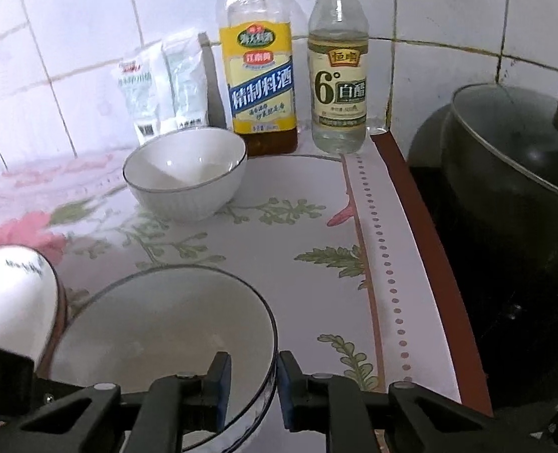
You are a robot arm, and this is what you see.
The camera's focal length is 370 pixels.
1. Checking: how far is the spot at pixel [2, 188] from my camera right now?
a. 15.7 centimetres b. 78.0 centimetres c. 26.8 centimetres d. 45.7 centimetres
d.
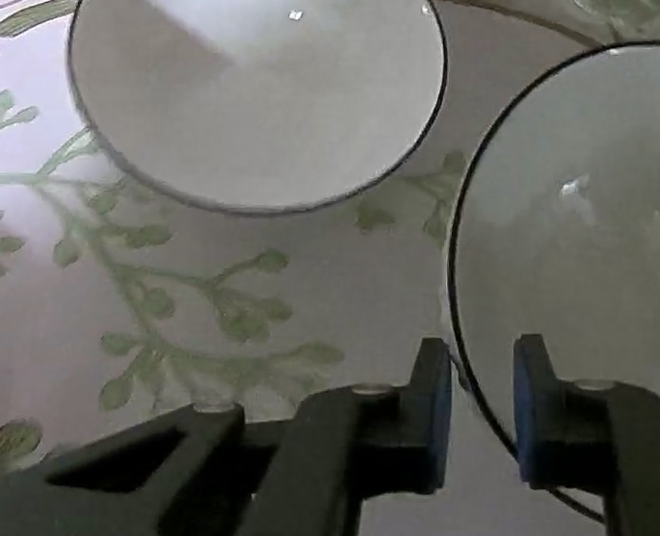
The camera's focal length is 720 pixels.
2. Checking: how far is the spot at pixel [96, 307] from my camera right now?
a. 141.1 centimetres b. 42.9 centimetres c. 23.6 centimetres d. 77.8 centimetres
c.
